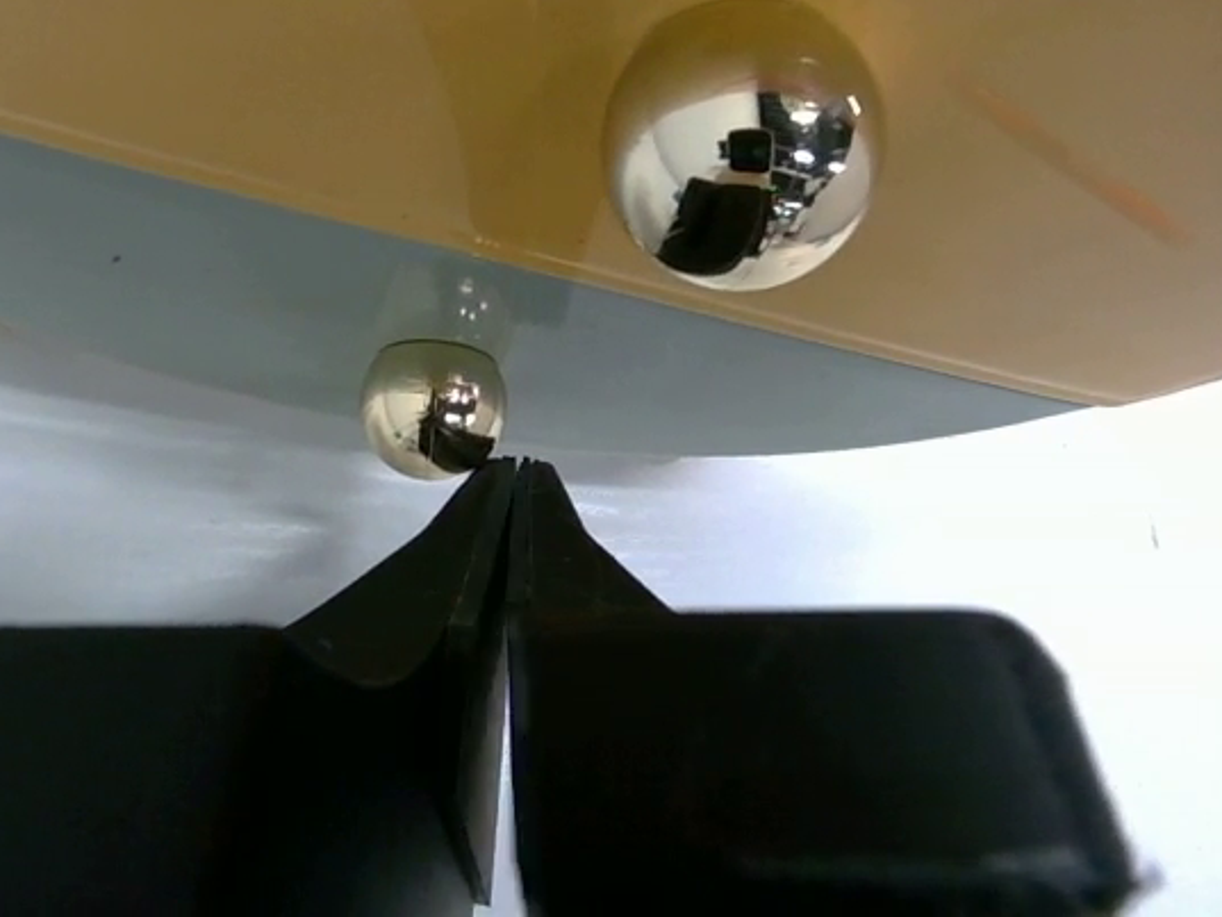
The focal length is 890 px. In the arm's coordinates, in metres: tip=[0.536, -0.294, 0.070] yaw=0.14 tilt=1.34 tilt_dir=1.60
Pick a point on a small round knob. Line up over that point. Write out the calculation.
Small round knob: pixel (433, 406)
Where the gripper would land: (414, 553)
Offset right in the picture ≈ -0.020 m, after correcting for the viewing angle (in raw pixels, the point is right of the landing spot)
Offset up in the picture ≈ 0.005 m
Picture right, in the arm's axes = (cos(yaw), sin(yaw)) = (cos(0.14), sin(0.14)) = (0.990, 0.140)
Picture up, in the arm's axes = (-sin(yaw), cos(yaw)) = (-0.140, 0.990)
Move = offset right · picture right + offset up · picture up = -0.020 · (0.990, 0.140) + 0.005 · (-0.140, 0.990) = (-0.021, 0.002) m
Target = tip + move = (0.536, -0.294) + (-0.021, 0.002) = (0.515, -0.292) m
Length of the move = √((-0.021)² + 0.002²) = 0.021 m
Lined up to begin with (within 0.02 m)? 0.021 ≥ 0.02, so no
